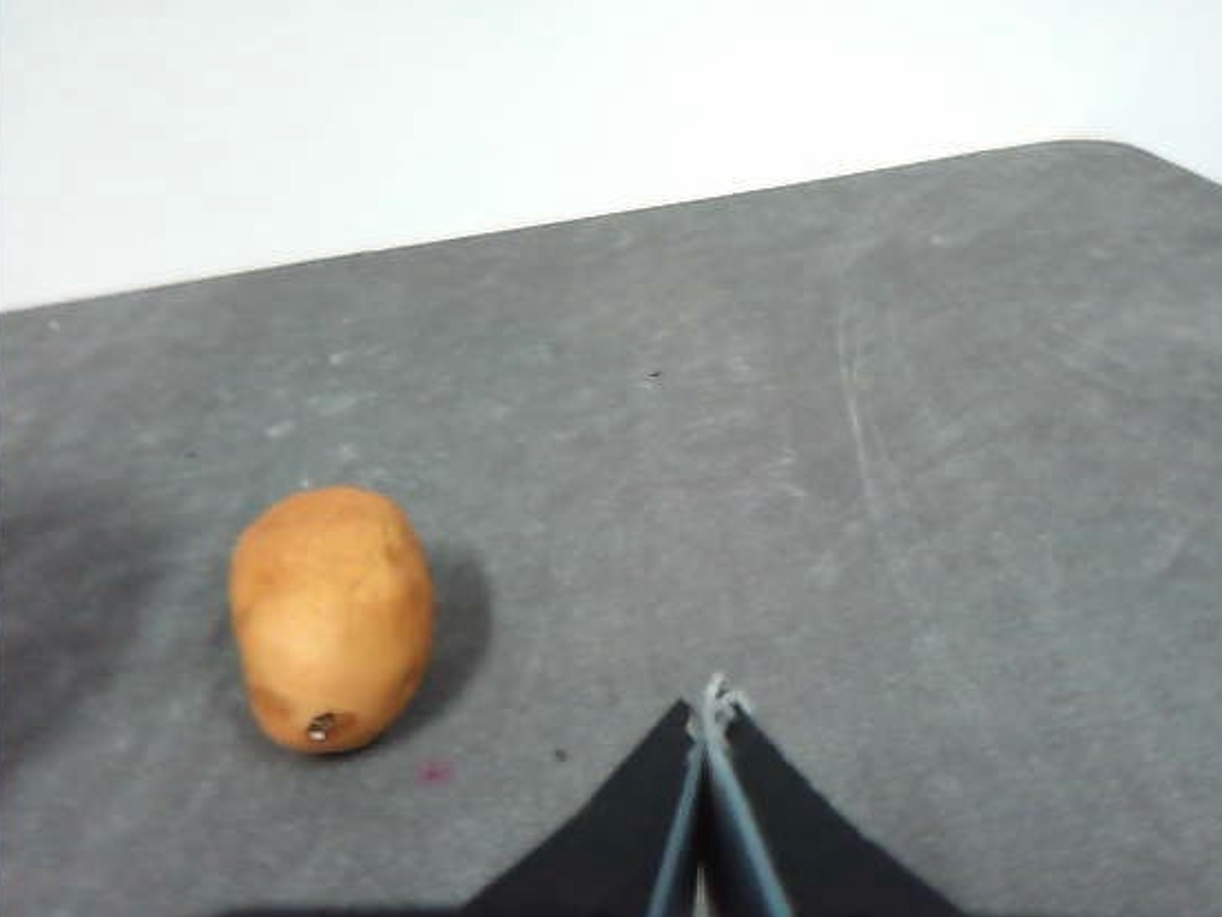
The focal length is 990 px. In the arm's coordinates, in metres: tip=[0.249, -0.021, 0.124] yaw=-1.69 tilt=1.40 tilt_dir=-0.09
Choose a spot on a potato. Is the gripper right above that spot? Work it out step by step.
Potato: at (333, 619)
Where the gripper would land: below the image
Gap right in the image ~ -0.116 m
Gap up in the image ~ 0.127 m
Image right, in the arm's axes = (cos(yaw), sin(yaw)) = (cos(-1.69), sin(-1.69)) = (-0.119, -0.993)
Image up, in the arm's axes = (-sin(yaw), cos(yaw)) = (0.993, -0.119)
Move = gap right * image right + gap up * image up = -0.116 * (-0.119, -0.993) + 0.127 * (0.993, -0.119) = (0.140, 0.100) m
New position = tip + move = (0.249, -0.021) + (0.140, 0.100) = (0.389, 0.079) m
Length of the move = sqrt(0.140**2 + 0.100**2) = 0.172 m
Lined up (within 0.02 m)? 0.172 >= 0.02, so no
